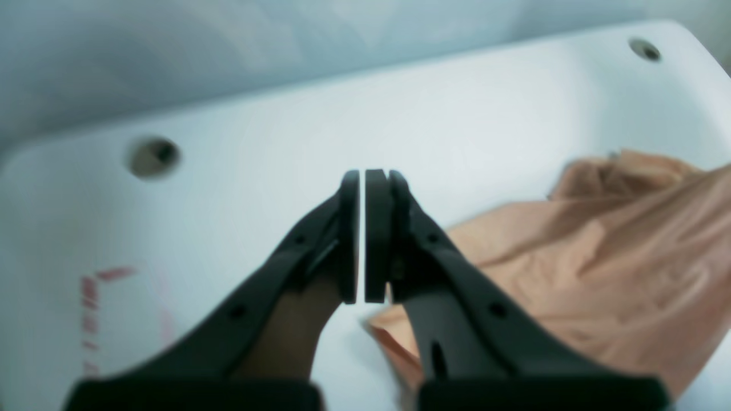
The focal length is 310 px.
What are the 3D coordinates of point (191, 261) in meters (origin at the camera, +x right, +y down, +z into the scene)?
(-0.221, 0.065, 0.378)

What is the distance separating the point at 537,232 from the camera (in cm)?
40.1

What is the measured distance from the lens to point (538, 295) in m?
0.366

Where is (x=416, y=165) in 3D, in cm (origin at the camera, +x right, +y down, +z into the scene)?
(6.4, -6.3, 44.5)

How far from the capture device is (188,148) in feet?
1.477

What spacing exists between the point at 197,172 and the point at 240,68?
0.175 meters

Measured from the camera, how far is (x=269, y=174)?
17.10 inches

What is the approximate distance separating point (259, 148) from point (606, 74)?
1.964 ft

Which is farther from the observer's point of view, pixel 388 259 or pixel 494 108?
pixel 494 108

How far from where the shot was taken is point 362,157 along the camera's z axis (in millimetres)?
449

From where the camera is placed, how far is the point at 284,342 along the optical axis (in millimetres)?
70

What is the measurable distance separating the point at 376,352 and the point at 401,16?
474mm

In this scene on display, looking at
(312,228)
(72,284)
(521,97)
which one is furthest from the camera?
(521,97)

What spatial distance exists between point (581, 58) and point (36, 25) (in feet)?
2.640

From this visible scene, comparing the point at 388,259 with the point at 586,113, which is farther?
the point at 586,113

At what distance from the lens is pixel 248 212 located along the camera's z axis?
0.410 metres

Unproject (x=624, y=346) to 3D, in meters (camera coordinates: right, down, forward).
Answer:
(0.282, 0.153, 0.341)

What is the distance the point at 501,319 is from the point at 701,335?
454mm

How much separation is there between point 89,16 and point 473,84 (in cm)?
53.5

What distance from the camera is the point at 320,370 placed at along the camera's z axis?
328mm

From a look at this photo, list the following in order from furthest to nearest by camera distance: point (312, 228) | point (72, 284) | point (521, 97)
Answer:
point (521, 97)
point (72, 284)
point (312, 228)

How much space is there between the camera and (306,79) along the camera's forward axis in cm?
51.9

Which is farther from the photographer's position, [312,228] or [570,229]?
[570,229]
